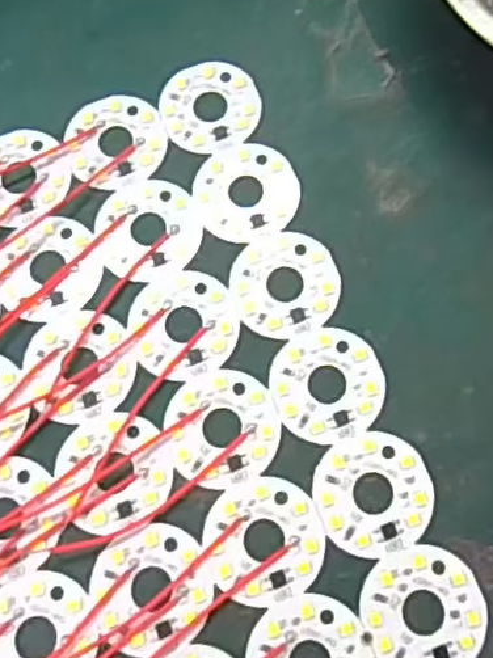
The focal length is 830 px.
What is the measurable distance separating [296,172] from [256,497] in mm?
94

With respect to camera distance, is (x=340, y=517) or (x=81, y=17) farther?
(x=81, y=17)

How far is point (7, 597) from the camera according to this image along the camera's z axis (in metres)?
0.22

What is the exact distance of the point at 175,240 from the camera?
0.24 meters

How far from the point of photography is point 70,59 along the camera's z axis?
0.26 m

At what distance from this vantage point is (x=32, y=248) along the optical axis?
9.66 inches

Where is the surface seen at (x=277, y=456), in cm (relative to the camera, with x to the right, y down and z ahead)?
(0.8, 3.4, 22.8)

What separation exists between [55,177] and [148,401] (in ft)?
0.24

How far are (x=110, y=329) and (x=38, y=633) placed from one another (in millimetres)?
79

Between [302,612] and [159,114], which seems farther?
[159,114]

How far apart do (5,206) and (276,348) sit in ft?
0.30

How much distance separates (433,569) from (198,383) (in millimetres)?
78

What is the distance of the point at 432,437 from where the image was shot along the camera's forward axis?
22.6cm

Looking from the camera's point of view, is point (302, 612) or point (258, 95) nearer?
point (302, 612)

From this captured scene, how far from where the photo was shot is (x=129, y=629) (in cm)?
22.0

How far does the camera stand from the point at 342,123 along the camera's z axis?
24.8cm

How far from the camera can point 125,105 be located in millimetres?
254

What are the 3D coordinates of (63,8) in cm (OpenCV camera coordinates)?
(-6.0, -10.4, 26.4)

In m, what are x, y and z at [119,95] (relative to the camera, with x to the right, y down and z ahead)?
(-0.040, -0.073, 0.255)

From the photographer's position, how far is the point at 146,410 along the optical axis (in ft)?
0.76

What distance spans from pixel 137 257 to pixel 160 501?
0.07m
